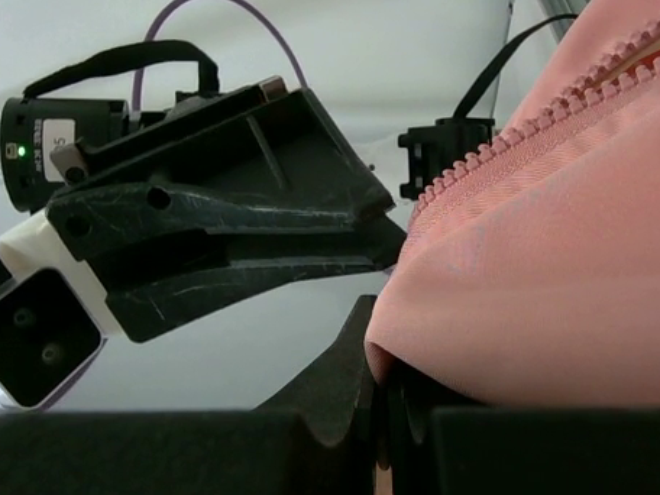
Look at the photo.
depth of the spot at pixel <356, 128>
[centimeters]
About 95.5 centimeters
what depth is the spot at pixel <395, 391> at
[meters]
About 0.086 meters
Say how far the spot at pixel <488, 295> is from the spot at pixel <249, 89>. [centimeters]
About 16.7 centimeters
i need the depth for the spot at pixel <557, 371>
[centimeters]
About 8.0 centimeters
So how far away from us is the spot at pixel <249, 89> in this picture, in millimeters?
About 226 millimeters
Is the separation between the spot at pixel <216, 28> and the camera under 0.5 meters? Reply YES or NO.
NO
